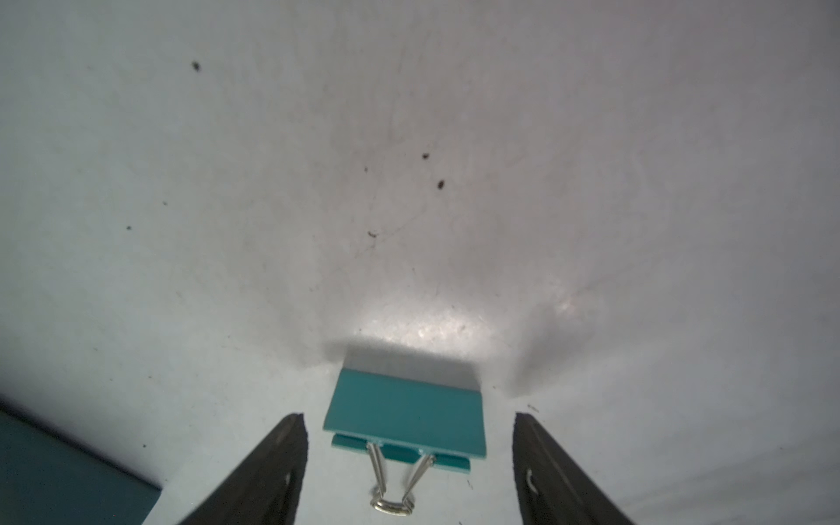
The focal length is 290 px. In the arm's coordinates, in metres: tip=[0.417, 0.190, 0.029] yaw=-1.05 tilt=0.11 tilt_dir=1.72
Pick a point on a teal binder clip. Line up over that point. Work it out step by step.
Teal binder clip: at (400, 420)
Going straight down, the gripper lands at: (412, 430)
Gap right in the image: about -0.004 m
Gap up in the image: about 0.002 m
Image right, in the arm's axes = (cos(yaw), sin(yaw)) = (cos(-1.05), sin(-1.05)) = (0.498, -0.867)
Image up, in the arm's axes = (-sin(yaw), cos(yaw)) = (0.867, 0.498)
Move = gap right * image right + gap up * image up = -0.004 * (0.498, -0.867) + 0.002 * (0.867, 0.498) = (0.000, 0.004) m
Target = tip + move = (0.417, 0.190) + (0.000, 0.004) = (0.417, 0.194) m
Length of the move = sqrt(0.000^2 + 0.004^2) = 0.004 m
Lined up to begin with (within 0.02 m)? 0.004 < 0.02, so yes
